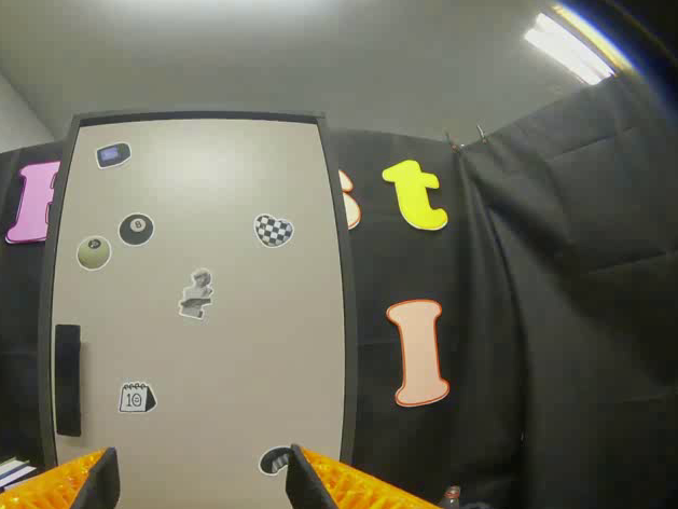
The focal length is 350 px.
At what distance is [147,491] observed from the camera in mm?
266

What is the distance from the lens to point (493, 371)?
3.104ft

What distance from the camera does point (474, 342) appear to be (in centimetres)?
100.2

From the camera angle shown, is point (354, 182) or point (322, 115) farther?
point (354, 182)

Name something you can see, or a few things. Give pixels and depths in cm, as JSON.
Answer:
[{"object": "shoe cabinet", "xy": [201, 343], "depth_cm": 34.9}, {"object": "black handle", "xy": [67, 380], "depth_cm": 26.4}]

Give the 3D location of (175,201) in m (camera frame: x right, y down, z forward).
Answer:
(-0.194, -0.081, 0.397)

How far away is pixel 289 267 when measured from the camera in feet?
1.358

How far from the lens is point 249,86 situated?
2.317m

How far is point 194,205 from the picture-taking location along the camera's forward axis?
1.322ft

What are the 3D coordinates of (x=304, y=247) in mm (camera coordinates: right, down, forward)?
(-41, -10, 429)

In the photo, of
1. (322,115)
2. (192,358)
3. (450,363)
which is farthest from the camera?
(450,363)

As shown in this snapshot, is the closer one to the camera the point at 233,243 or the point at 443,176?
the point at 233,243

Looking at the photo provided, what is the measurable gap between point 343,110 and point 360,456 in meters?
2.641

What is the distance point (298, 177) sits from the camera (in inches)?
18.24

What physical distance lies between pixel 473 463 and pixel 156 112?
121.8cm

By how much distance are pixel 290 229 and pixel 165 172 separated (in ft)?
0.597

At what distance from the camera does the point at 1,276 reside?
0.586 meters

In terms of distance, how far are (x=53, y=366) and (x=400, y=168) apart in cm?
119.4
